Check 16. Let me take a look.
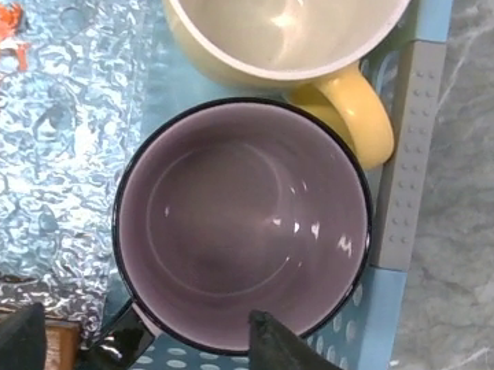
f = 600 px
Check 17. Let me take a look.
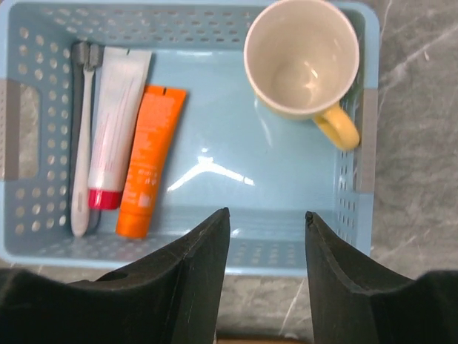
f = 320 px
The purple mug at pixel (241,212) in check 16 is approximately 89 millimeters in width.
